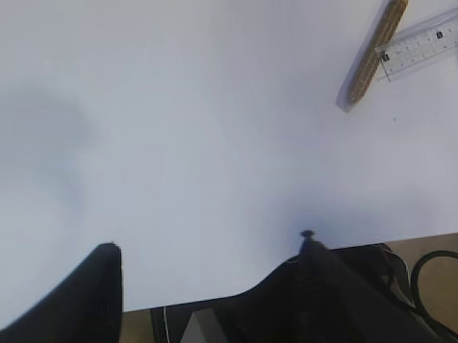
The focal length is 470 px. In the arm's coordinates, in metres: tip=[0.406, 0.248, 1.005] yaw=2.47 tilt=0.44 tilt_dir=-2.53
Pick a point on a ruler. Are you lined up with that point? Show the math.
Ruler: pixel (429, 41)
Where the gripper would land: (161, 210)
Offset right in the picture: about 0.218 m
Offset up in the picture: about 0.140 m
Picture right, in the arm's axes = (cos(yaw), sin(yaw)) = (cos(2.47), sin(2.47)) = (-0.783, 0.622)
Picture up, in the arm's axes = (-sin(yaw), cos(yaw)) = (-0.622, -0.783)
Move = offset right * picture right + offset up * picture up = 0.218 * (-0.783, 0.622) + 0.140 * (-0.622, -0.783) = (-0.258, 0.026) m
New position = tip + move = (0.406, 0.248) + (-0.258, 0.026) = (0.148, 0.274) m
Length of the move = sqrt((-0.258)^2 + 0.026^2) = 0.259 m
Lined up (within 0.02 m)? 0.259 >= 0.02, so no
